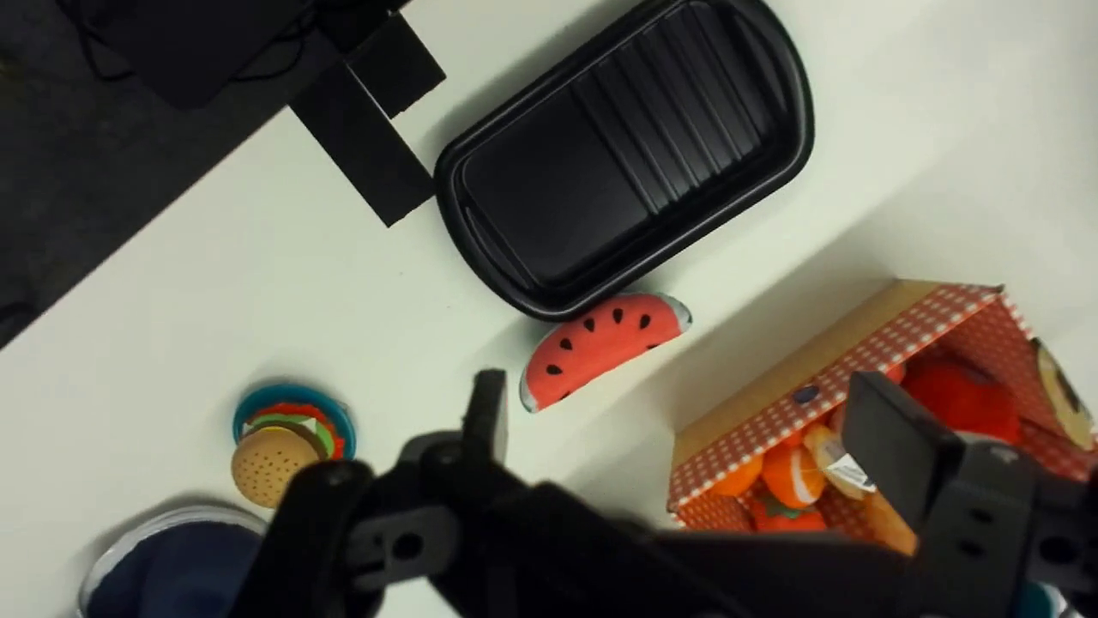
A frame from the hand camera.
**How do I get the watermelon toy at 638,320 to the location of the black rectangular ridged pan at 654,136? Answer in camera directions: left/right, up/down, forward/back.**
11 millimetres right, 130 millimetres up, 0 millimetres back.

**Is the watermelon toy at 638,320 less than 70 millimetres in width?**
Yes.

